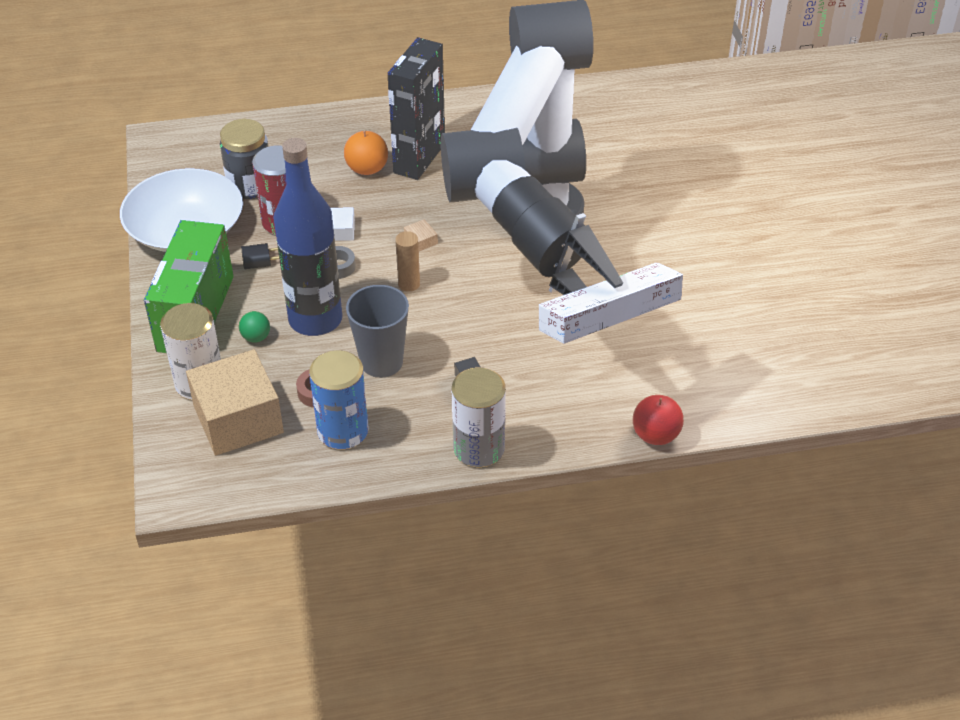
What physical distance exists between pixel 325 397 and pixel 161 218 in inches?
21.13

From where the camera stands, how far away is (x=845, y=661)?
2.408m

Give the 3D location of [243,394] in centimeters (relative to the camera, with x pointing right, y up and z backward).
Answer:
(-29.8, -4.3, -182.3)

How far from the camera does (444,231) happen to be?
2.136 meters

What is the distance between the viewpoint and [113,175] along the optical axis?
3.283m

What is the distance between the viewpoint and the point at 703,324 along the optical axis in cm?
200.2

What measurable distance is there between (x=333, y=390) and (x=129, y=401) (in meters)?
1.163

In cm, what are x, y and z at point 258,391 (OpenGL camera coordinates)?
(-28.0, -4.0, -182.6)

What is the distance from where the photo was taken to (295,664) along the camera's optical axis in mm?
2407

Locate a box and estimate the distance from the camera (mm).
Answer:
(609, 303), 1713 mm

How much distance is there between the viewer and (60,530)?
8.526 feet

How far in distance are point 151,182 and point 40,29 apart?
1.751 metres

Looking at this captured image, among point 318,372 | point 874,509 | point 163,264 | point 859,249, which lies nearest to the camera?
point 318,372

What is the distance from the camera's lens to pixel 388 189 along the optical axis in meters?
2.203

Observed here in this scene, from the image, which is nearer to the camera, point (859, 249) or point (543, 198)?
point (543, 198)

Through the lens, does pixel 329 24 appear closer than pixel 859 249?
No

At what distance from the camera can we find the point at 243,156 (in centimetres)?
212.3

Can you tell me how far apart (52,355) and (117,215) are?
429 millimetres
